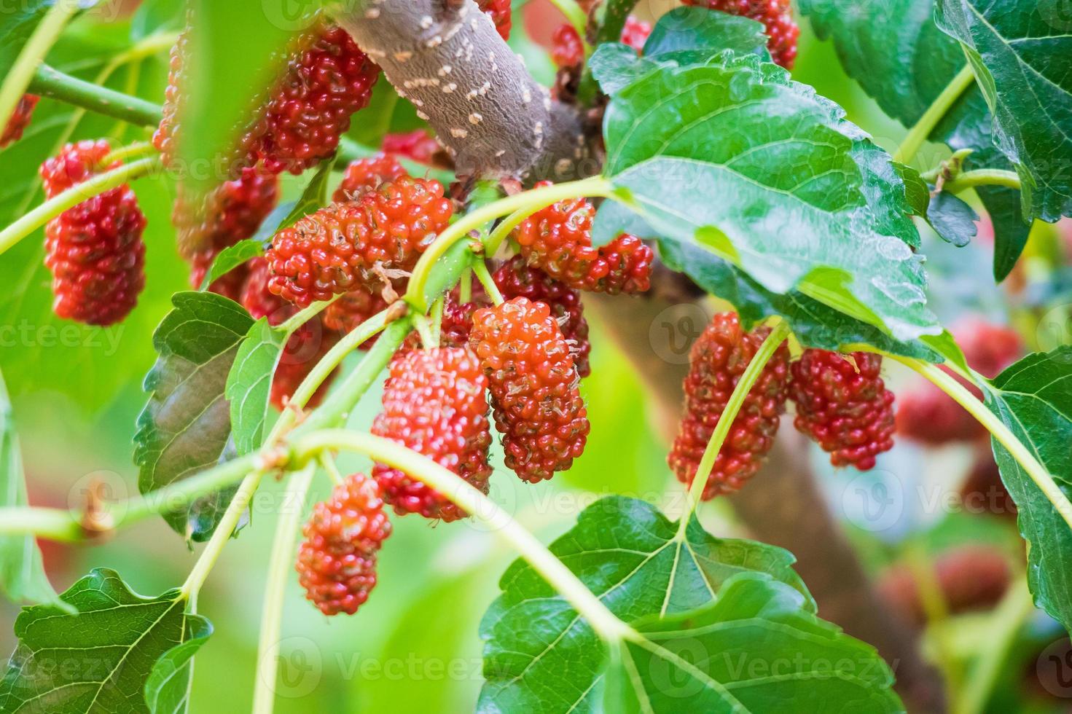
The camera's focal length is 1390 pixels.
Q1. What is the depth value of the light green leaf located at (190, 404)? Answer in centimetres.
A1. 19 centimetres.

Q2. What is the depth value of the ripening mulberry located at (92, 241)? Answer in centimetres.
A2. 20 centimetres.

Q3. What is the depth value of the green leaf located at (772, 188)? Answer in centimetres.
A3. 15 centimetres.

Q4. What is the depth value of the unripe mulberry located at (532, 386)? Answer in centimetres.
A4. 17 centimetres.

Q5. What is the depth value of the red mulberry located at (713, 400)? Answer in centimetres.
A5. 20 centimetres.

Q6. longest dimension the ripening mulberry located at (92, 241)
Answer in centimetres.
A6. 3 centimetres.

